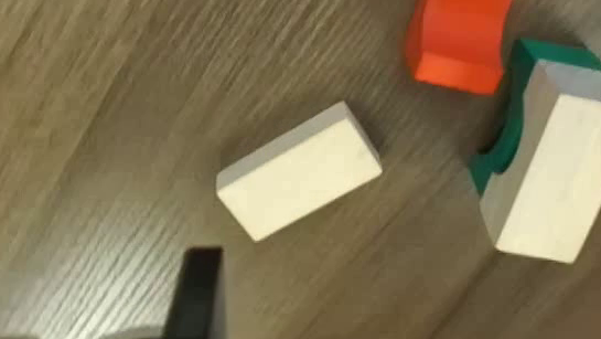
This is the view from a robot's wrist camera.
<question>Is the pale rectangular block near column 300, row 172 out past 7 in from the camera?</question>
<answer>yep</answer>
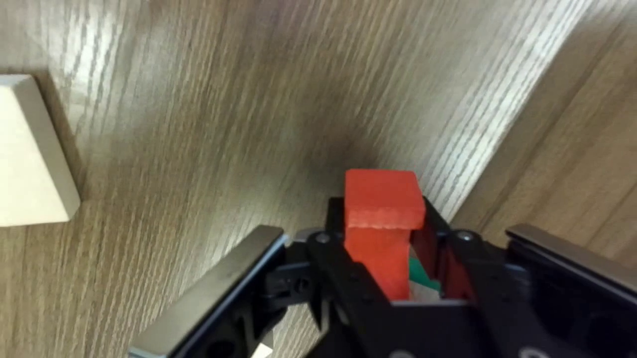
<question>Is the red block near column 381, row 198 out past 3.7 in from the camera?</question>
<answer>yep</answer>
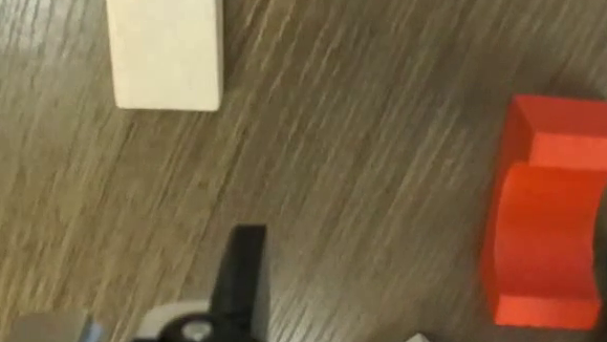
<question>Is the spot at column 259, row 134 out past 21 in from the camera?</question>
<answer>nope</answer>
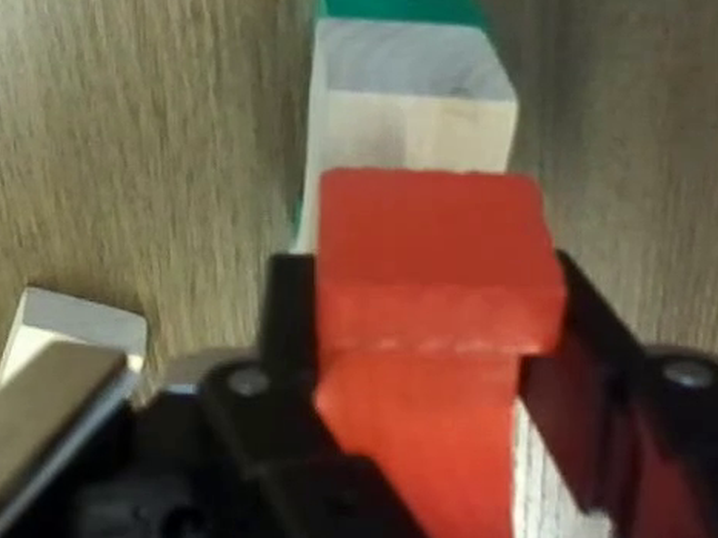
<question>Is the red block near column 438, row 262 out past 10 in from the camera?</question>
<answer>nope</answer>
